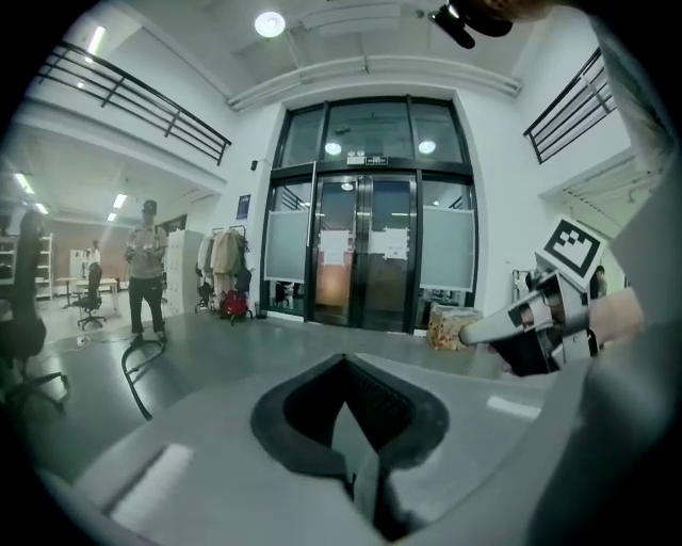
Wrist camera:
> What distance is the spot at [266, 133] from the camera at (meters)? A rough figure will do.
About 2.3 m
> What distance is the spot at [482, 257] from the camera at (meters)? A rough figure will do.
About 1.8 m
> What distance is the spot at [464, 231] from the camera at (meters)? A rough figure will do.
About 2.0 m
> What distance is the spot at [230, 333] from the camera at (meters)? A rough figure will do.
About 1.7 m
> What distance is the spot at [404, 227] from the camera at (meters)? A rough figure will do.
About 2.1 m
> What distance is the spot at [490, 241] from the camera at (meters)? A rough figure will do.
About 1.6 m
> What is the direct line distance between the spot at [464, 231] and the spot at [230, 333] (meters)? A rough figure will do.
About 3.5 m
